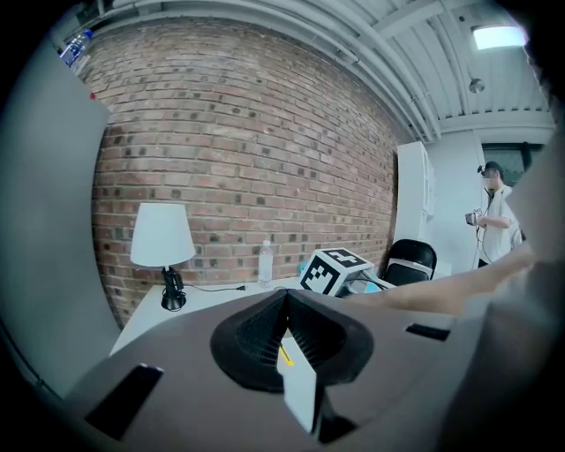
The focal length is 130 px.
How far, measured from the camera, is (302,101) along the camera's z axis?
0.617 meters

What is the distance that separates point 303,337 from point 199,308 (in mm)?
494

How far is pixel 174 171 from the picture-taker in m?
0.432

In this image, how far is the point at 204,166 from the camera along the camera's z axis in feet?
1.578

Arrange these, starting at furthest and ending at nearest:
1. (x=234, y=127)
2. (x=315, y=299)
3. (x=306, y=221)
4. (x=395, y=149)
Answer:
(x=395, y=149), (x=306, y=221), (x=234, y=127), (x=315, y=299)

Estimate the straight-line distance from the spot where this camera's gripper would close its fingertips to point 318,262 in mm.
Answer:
79

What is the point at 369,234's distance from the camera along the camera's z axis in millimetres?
994

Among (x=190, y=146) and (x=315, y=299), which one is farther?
(x=190, y=146)

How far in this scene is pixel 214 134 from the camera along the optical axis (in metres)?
0.476

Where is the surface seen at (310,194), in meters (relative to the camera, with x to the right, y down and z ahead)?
(0.142, -0.154, 0.708)

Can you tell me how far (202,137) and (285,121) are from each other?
0.415 m

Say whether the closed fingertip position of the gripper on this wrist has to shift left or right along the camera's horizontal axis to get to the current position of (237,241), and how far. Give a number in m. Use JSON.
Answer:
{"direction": "left", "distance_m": 0.218}

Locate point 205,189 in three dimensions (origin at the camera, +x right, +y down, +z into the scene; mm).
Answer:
(-328, -139, 497)

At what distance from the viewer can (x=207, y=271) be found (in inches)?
21.05

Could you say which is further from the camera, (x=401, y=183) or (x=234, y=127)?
(x=401, y=183)

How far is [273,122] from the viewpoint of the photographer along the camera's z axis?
57.2 centimetres

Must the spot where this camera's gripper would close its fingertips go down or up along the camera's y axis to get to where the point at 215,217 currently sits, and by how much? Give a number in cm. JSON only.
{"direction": "up", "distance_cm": 7.6}

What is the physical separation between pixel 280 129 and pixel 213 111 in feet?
1.086

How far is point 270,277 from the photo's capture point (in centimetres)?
59.0

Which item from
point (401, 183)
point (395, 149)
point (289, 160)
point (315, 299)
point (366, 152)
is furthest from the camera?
point (395, 149)

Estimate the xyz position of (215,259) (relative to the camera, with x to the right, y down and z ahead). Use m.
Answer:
(-0.306, 0.162, 0.546)

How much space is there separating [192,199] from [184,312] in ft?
1.408

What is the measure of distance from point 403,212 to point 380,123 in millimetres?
910

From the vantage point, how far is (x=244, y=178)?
558 mm

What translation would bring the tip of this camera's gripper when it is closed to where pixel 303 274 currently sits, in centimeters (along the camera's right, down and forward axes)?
(2.1, 2.5, 8.5)

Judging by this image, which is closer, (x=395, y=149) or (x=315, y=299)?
(x=315, y=299)

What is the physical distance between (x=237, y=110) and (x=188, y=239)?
59.7 centimetres
